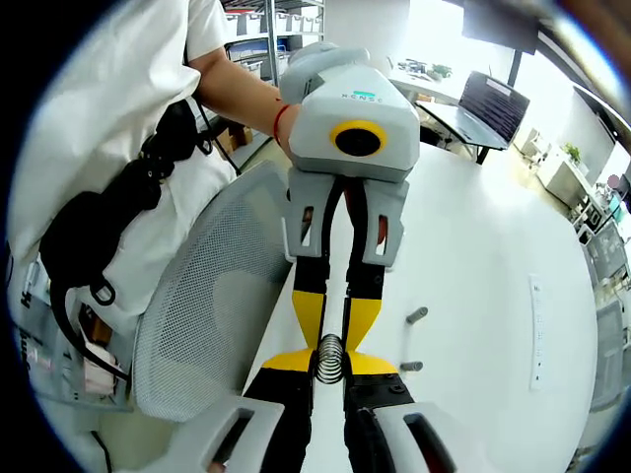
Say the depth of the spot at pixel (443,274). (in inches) Maybe 14.1in.
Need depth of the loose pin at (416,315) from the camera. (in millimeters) It's roughly 283mm from the lens.
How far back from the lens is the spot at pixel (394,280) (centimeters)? That's 35.4cm.
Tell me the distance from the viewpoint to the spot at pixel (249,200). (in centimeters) About 31.8cm from the camera.
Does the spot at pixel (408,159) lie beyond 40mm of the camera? yep
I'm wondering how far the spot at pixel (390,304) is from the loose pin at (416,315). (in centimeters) About 5.6cm apart.
